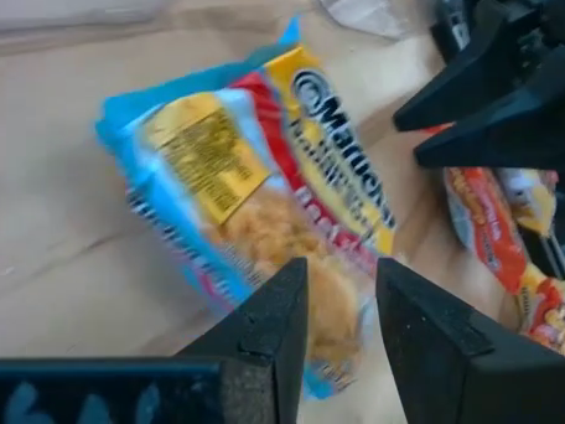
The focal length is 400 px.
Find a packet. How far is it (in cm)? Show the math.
Position in the image: (255, 189)
Opposite edges: (196, 73), (349, 383)
Span in pixels = √((349 - 196)² + (383 - 73)²) = 346 px
Real span ≈ 12.6 cm
Distance from the camera = focal length × real span / span in pixels = 400 × 12.6 / 346 = 14.6 cm
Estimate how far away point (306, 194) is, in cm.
15.9
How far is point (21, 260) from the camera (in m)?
0.111
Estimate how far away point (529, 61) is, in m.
0.211
